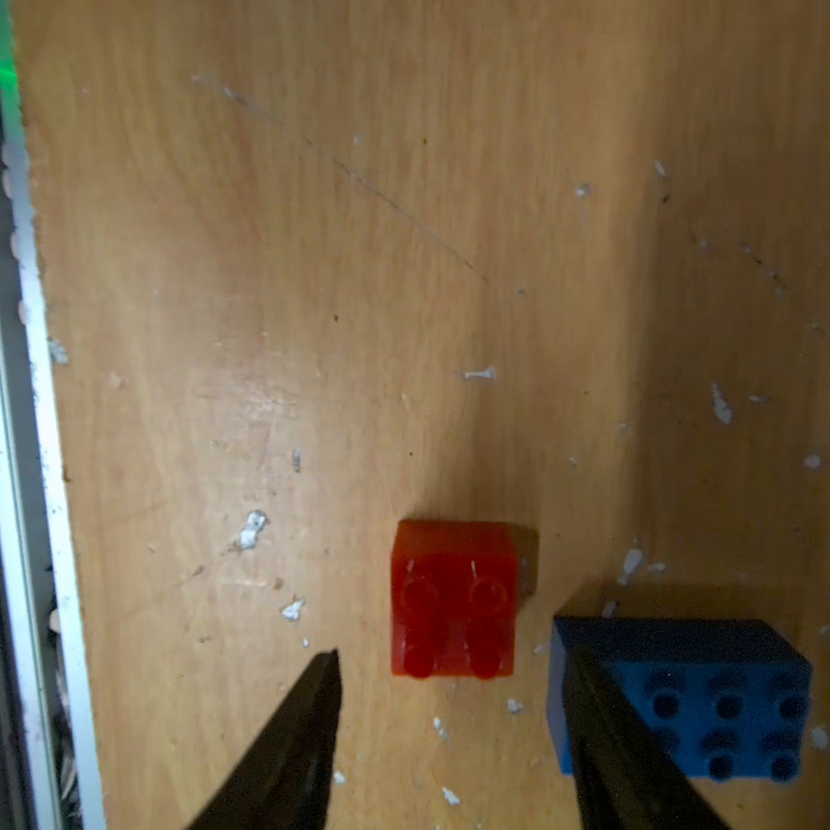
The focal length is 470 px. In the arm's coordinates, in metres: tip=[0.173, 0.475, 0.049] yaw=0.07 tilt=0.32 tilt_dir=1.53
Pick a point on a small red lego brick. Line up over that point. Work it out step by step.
Small red lego brick: pixel (453, 600)
Where the gripper would land: (439, 617)
Offset right in the image ≈ 0.003 m
Offset up in the image ≈ 0.004 m
Image right, in the arm's axes = (cos(yaw), sin(yaw)) = (cos(0.07), sin(0.07)) = (0.998, 0.070)
Image up, in the arm's axes = (-sin(yaw), cos(yaw)) = (-0.070, 0.998)
Move = offset right × image right + offset up × image up = 0.003 × (0.998, 0.070) + 0.004 × (-0.070, 0.998) = (0.003, 0.004) m
New position = tip + move = (0.173, 0.475) + (0.003, 0.004) = (0.176, 0.479) m
Distance to move = √(0.003² + 0.004²) = 0.005 m
Lined up before moving (within 0.02 m)? 0.005 < 0.02, so yes
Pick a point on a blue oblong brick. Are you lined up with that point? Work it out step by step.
Blue oblong brick: pixel (702, 696)
Where the gripper would land: (439, 617)
Offset right in the image ≈ 0.068 m
Offset up in the image ≈ -0.022 m
Image right, in the arm's axes = (cos(yaw), sin(yaw)) = (cos(0.07), sin(0.07)) = (0.998, 0.070)
Image up, in the arm's axes = (-sin(yaw), cos(yaw)) = (-0.070, 0.998)
Move = offset right × image right + offset up × image up = 0.068 × (0.998, 0.070) + (-0.022) × (-0.070, 0.998) = (0.069, -0.017) m
New position = tip + move = (0.173, 0.475) + (0.069, -0.017) = (0.242, 0.458) m
Distance to move = √(0.069² + (-0.017)²) = 0.071 m
Lined up (within 0.02 m)? 0.071 ≥ 0.02, so no
